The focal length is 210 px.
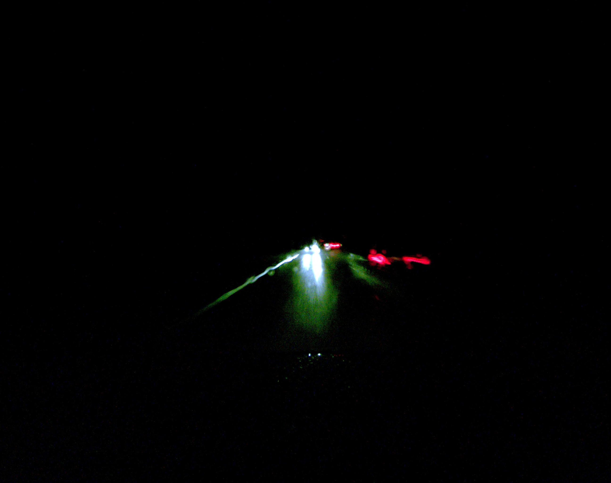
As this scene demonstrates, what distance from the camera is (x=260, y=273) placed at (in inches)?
448

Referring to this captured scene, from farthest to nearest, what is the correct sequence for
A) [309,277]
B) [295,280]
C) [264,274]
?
[264,274] → [309,277] → [295,280]

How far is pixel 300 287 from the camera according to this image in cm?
808

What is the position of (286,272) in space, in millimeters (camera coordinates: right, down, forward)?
(-1185, 1658, 12695)

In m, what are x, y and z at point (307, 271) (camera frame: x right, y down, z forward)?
(0.05, 1.59, 12.32)

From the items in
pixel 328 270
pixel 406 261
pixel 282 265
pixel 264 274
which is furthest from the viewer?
pixel 282 265

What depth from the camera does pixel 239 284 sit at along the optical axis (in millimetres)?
8044

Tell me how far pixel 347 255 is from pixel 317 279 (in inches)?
651

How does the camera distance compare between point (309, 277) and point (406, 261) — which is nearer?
point (406, 261)

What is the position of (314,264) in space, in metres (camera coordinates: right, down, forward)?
(0.56, 1.54, 15.91)

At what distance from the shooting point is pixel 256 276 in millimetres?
10099

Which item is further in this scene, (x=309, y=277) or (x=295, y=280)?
(x=309, y=277)

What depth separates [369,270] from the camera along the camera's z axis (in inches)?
315

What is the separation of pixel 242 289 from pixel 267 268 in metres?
5.37

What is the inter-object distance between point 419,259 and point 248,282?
639 centimetres

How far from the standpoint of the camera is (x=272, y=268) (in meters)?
13.4

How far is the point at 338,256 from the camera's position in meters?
24.6

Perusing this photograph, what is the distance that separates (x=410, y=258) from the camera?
245 inches

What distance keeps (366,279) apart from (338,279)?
1250mm

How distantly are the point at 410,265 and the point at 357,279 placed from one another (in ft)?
10.8

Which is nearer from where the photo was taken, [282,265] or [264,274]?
[264,274]

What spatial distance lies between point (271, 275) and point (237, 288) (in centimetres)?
369

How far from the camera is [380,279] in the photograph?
7.25 meters
